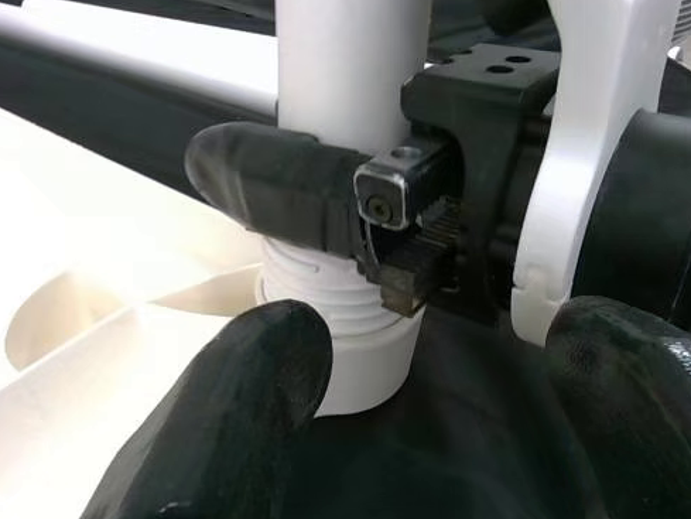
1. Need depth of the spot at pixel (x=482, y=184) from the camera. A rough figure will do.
116 millimetres.
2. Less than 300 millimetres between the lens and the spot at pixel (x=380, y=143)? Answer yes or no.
Yes.
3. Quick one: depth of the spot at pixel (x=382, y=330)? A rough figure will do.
176 millimetres.
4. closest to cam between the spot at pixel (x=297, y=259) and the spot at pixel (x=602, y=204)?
The spot at pixel (x=602, y=204).
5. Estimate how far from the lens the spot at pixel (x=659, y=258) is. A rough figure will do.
99 millimetres.
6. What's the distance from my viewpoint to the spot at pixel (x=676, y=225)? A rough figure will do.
97 millimetres.
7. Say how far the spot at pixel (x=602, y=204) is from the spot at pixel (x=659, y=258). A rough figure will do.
14 millimetres.
